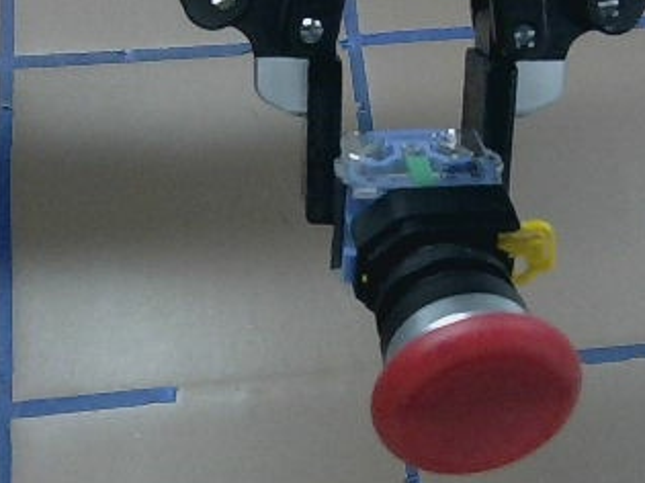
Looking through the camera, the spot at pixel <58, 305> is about 0.600 metres away.
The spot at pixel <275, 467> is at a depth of 0.565 metres.
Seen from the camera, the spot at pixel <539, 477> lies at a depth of 0.564 metres.
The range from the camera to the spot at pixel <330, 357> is 0.590 metres.
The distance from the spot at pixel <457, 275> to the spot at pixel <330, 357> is 0.411 metres.
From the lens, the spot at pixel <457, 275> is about 0.185 metres away.
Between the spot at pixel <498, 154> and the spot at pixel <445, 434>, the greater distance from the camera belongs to the spot at pixel <498, 154>.
